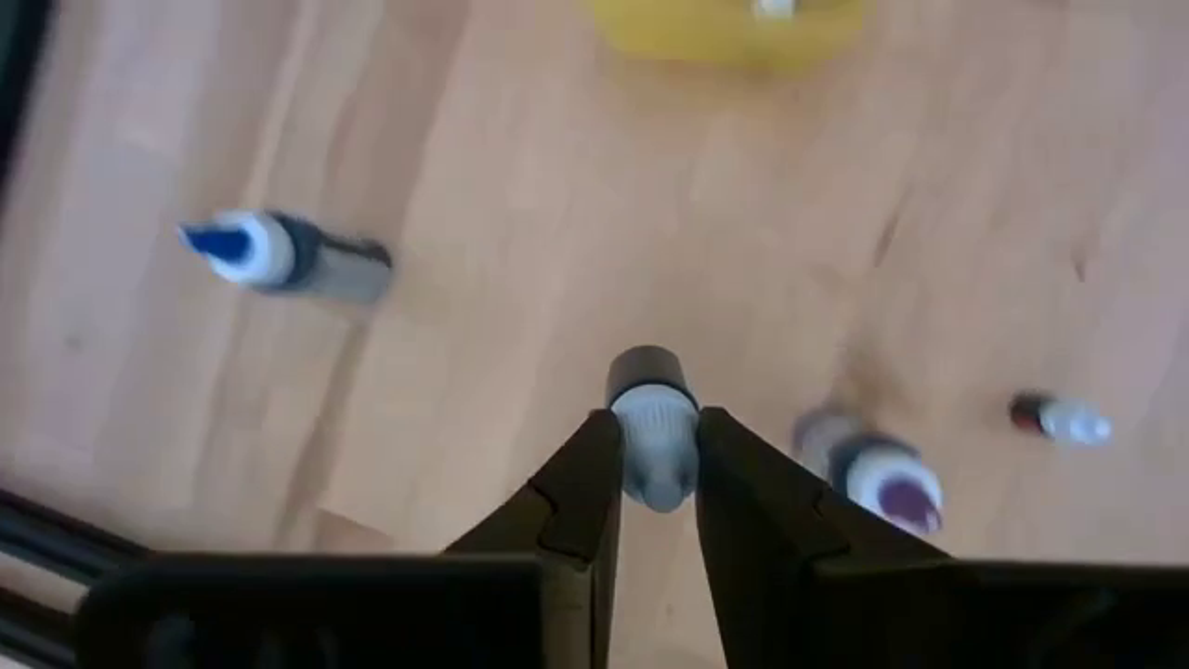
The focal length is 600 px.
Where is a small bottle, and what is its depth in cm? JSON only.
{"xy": [270, 251], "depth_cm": 22.6}
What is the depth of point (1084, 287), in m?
0.275
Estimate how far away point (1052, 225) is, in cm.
27.7
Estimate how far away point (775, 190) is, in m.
0.291
